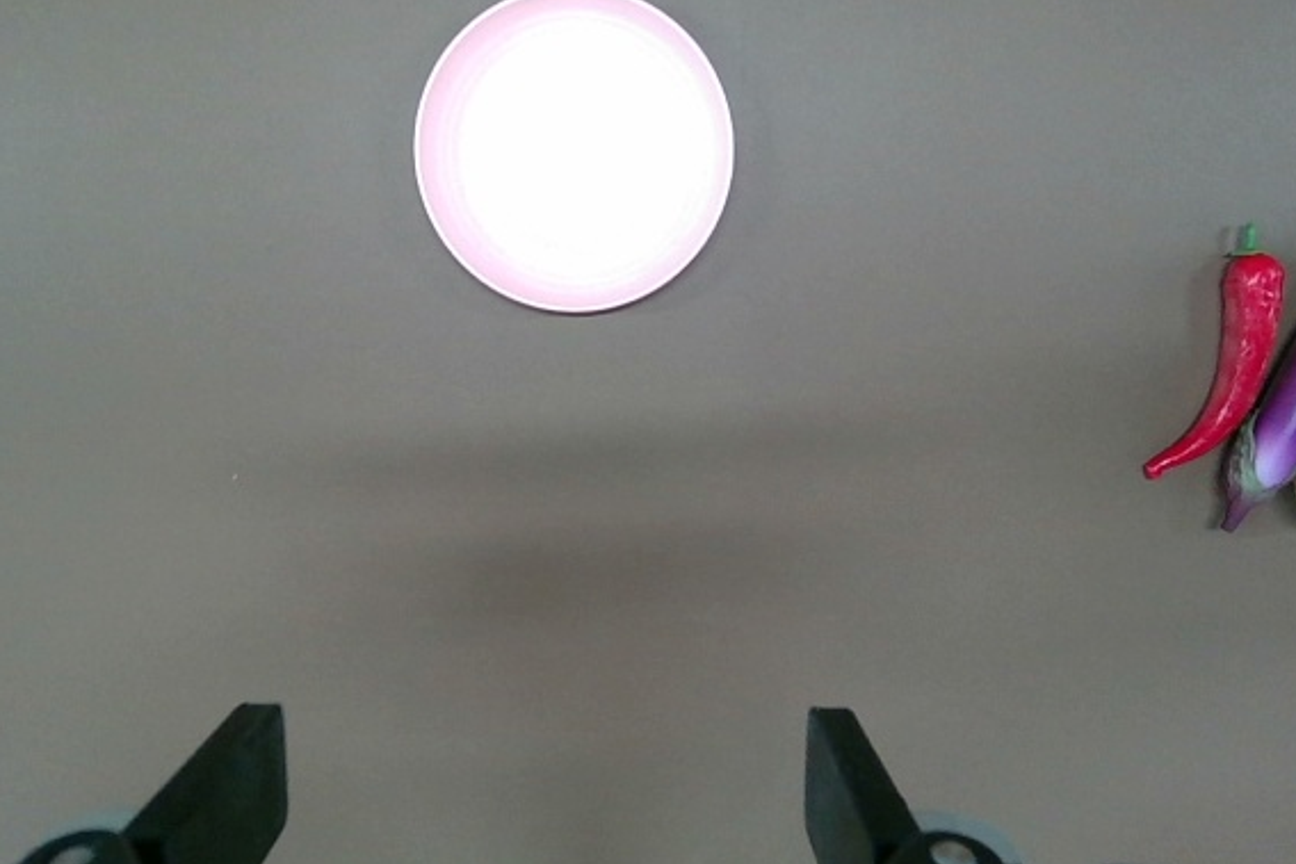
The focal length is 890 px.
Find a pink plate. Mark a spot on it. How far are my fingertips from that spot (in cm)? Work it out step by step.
Where the fingertips would meet: pixel (549, 726), depth ~ 16.4 cm
Pink plate: pixel (576, 133), depth ~ 55.7 cm
Ahead = object depth - fingertip depth = 55.7 - 16.4 = 39.3 cm
Right of the fingertips ~ -0.8 cm
Down from the fingertips ~ -22.6 cm
Total distance = sqrt(ahead**2 + right**2 + down**2) = sqrt(39.3**2 + (-0.8)**2 + (-22.6)**2) = 45.3 cm
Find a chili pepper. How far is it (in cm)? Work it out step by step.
Position in the image: (1253, 274)
Opposite edges: (1189, 459), (1270, 258)
Apparent size = sqrt((1270 - 1189)**2 + (459 - 258)**2) = 217 px
Physical size ~ 13.8 cm
Depth = focal length * physical size / apparent size = 890 * 13.8 / 217 = 56.6 cm
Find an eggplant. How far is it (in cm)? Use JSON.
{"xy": [1274, 441], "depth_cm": 57.1}
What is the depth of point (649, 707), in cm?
63.1
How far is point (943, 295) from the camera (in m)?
0.583
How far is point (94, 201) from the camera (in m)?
0.570
